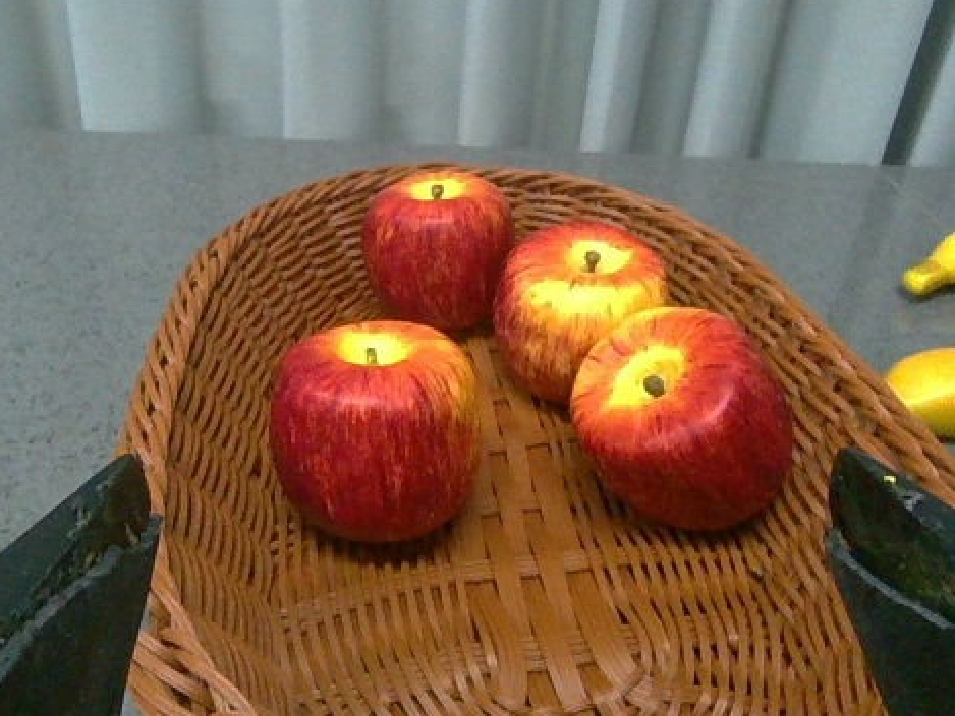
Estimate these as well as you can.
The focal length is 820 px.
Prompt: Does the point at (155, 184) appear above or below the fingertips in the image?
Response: above

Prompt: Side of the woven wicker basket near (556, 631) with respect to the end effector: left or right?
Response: right

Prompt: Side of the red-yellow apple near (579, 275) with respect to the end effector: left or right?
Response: right

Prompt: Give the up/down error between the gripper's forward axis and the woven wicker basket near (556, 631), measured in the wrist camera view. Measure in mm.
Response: down 142

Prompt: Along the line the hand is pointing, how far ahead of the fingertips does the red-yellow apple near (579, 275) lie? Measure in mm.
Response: 196

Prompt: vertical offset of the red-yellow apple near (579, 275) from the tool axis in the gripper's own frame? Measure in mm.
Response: down 81

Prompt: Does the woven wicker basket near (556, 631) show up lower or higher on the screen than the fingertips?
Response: lower

